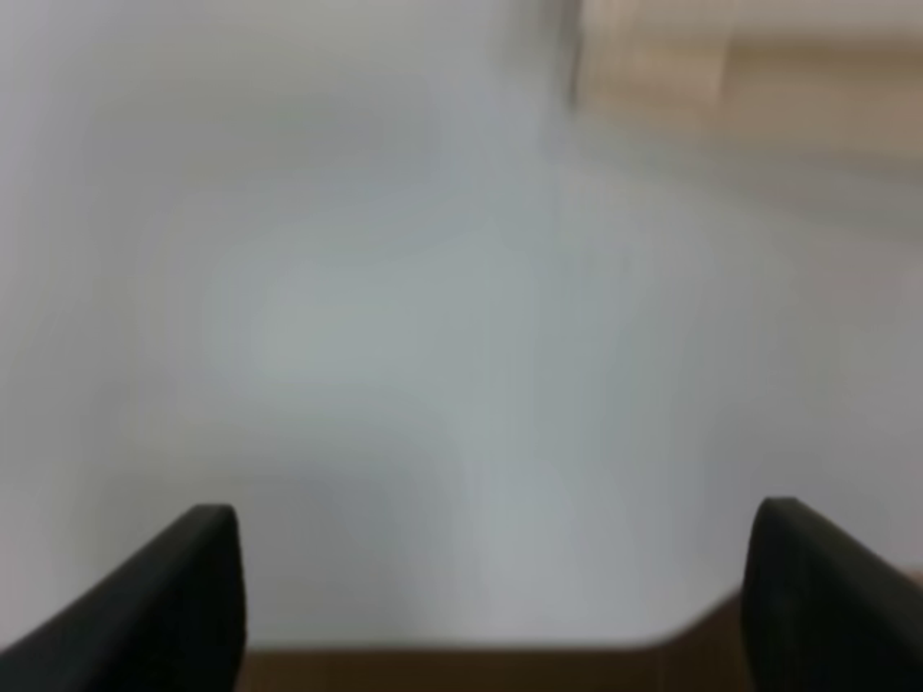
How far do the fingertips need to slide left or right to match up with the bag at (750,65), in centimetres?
right: 10.3

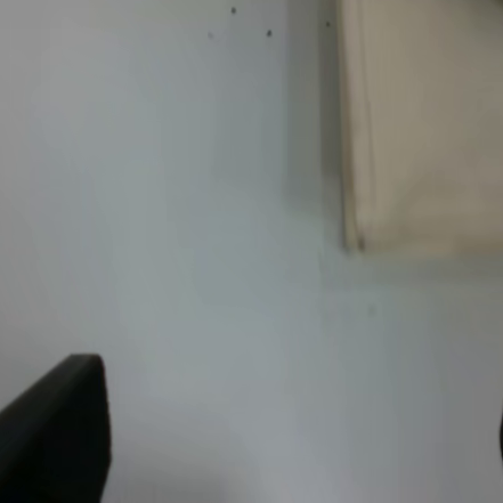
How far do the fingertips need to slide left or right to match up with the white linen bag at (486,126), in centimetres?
right: 10.7

